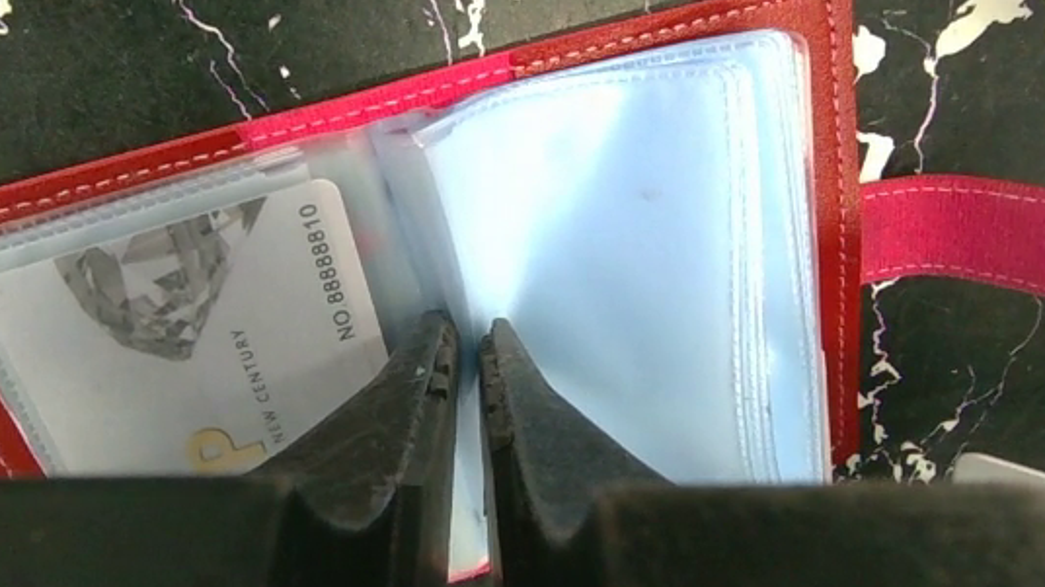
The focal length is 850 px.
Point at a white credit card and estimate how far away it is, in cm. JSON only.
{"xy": [186, 338], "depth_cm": 13.1}
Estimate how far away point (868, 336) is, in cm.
17.4
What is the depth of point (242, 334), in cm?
13.4
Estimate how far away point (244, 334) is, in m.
0.134
